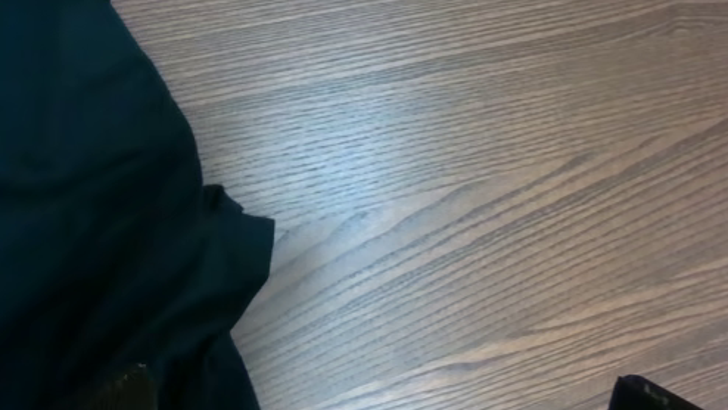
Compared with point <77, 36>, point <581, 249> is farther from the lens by 0.09m.
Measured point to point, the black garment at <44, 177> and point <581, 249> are 0.37m apart.
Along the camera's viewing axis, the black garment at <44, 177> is 0.28m out.
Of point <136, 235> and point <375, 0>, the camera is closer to point <136, 235>.
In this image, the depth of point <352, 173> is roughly 0.33m.
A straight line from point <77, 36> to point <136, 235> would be 0.12m long.
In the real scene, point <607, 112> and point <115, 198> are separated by 0.36m, point to point.
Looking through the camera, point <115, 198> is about 0.28m away.
